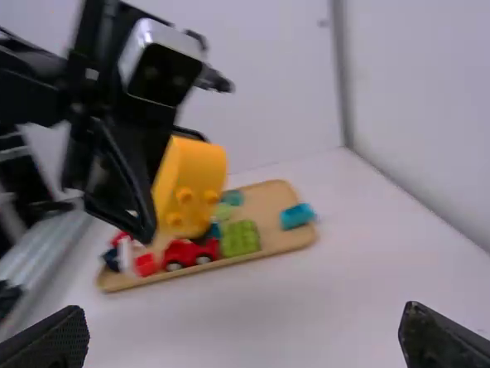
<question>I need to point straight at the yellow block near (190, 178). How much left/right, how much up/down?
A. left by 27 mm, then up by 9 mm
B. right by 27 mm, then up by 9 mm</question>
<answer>A</answer>
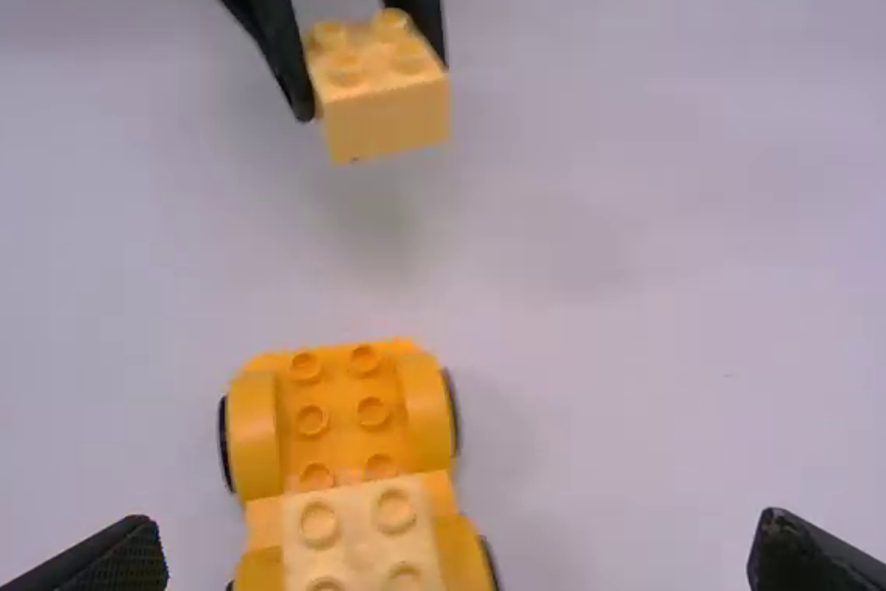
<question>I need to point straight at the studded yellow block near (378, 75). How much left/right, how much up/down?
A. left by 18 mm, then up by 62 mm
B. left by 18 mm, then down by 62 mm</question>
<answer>A</answer>
